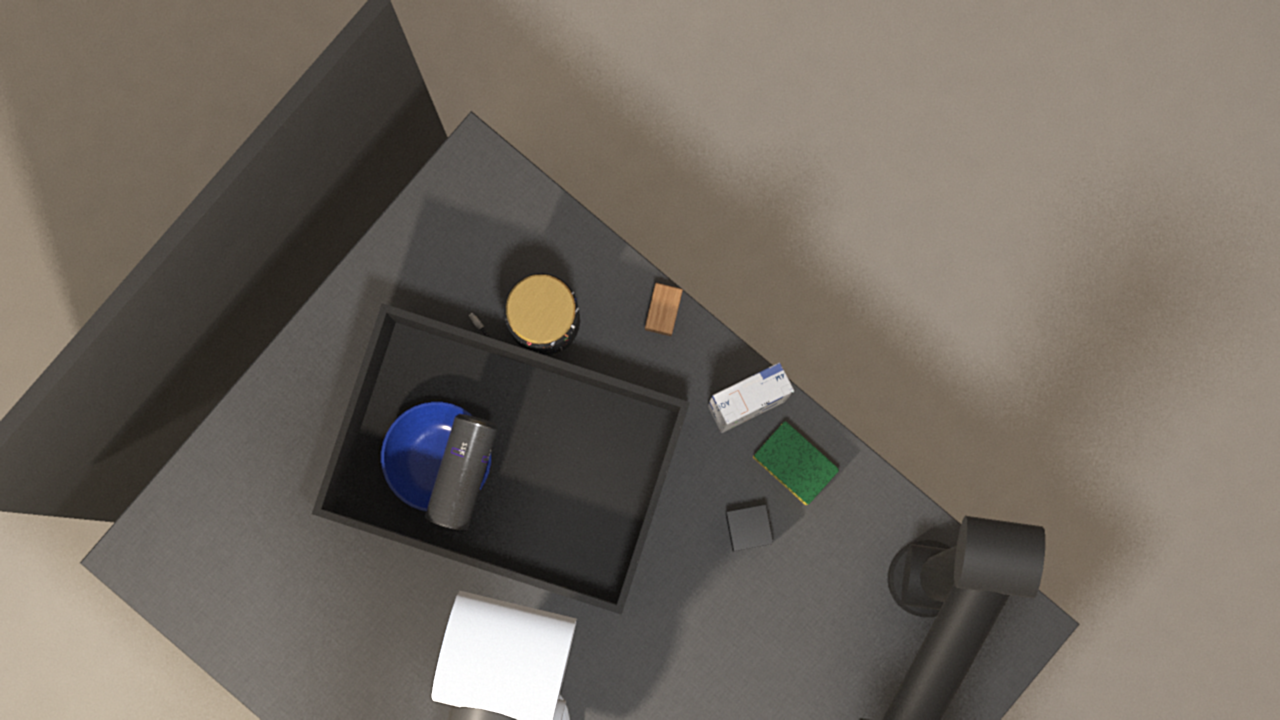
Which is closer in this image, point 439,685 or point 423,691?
point 439,685

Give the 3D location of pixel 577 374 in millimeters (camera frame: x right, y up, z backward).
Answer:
(-73, -17, -2920)

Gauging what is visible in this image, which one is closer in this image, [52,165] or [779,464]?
[779,464]

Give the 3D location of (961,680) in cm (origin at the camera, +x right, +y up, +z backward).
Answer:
(32.5, -32.4, -250.7)

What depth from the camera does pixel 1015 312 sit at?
3.946 metres

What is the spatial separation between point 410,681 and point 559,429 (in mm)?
353

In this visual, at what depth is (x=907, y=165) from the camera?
13.009ft

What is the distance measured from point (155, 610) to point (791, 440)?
2.611ft

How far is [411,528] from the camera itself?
301.0 cm

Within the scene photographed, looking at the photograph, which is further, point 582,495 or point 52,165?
point 52,165

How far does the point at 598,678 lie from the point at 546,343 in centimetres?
41.8

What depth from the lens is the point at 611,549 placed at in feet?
9.873

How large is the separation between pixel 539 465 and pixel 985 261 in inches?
46.70

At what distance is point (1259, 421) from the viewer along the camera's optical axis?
3933 millimetres

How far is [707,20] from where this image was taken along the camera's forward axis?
3984 millimetres

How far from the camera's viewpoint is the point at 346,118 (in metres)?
3.038

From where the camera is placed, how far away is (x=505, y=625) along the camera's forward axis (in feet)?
7.183

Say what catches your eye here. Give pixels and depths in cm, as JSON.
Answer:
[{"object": "box", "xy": [750, 397], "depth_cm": 284.7}, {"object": "can", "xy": [461, 473], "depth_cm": 291.9}]
